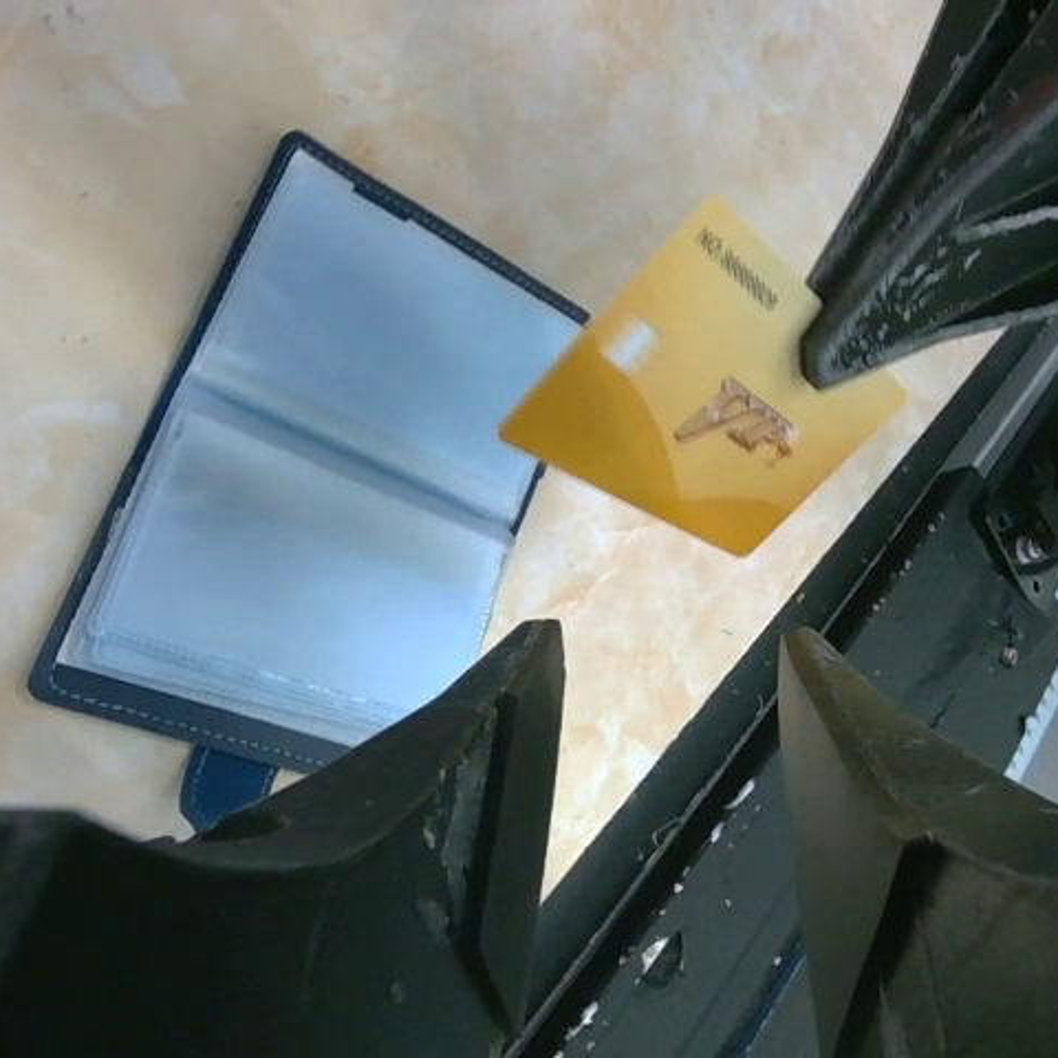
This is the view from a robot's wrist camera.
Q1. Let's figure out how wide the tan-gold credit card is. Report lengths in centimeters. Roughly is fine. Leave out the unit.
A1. 5

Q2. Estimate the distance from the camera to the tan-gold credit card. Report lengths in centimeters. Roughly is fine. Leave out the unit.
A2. 18

